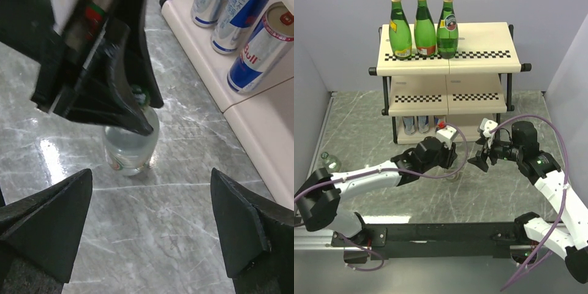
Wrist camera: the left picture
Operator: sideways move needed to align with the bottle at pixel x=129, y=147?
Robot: 2.5 centimetres to the left.
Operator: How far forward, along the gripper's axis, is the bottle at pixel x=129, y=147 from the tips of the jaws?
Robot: 7.7 centimetres.
